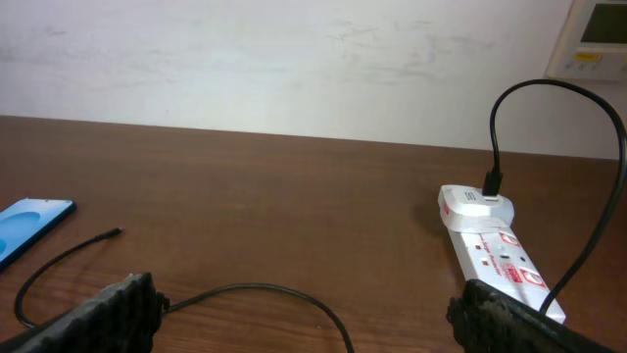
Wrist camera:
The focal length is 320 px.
For a viewer looking at a mirror reflection of this photo, which item sits on the right-hand side, the phone or the white adapter?
1) the white adapter 2) the phone
-> 2)
The arm nudges the white adapter directly toward the phone. In which image direction does the white adapter move, left or right?
1) right 2) left
-> 2)
